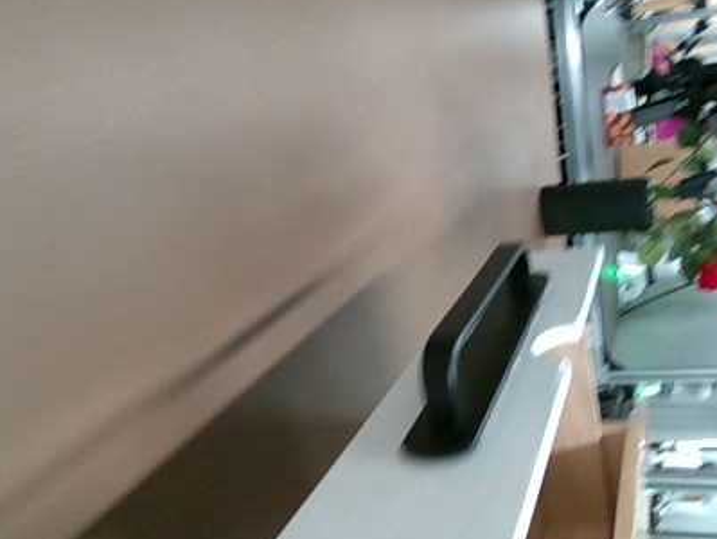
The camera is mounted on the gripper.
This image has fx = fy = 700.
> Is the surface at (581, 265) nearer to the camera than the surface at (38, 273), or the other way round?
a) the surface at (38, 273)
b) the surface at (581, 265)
a
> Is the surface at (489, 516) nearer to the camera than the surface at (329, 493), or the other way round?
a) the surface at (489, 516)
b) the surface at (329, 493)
a
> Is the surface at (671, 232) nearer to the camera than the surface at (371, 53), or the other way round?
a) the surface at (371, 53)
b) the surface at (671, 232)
a
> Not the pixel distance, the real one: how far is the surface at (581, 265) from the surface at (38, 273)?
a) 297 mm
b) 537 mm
a
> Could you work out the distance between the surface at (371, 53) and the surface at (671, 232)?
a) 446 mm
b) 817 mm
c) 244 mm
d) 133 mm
b
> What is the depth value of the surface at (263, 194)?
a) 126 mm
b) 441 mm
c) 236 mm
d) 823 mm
b
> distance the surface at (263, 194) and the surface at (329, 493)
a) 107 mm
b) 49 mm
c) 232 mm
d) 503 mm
c
